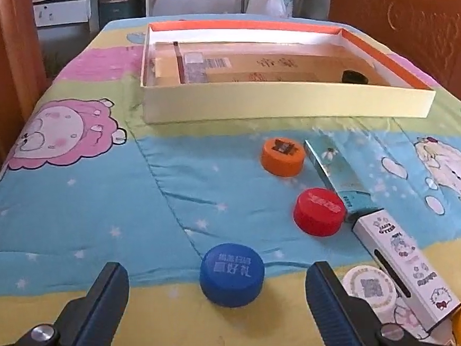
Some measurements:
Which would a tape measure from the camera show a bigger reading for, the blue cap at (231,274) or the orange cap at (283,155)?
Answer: the orange cap
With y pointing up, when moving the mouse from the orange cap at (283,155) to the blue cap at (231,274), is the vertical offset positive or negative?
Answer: negative
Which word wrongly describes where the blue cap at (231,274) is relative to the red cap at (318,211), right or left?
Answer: right
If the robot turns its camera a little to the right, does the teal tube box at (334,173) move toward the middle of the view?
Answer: yes
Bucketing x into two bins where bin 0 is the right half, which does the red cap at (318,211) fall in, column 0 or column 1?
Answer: column 0
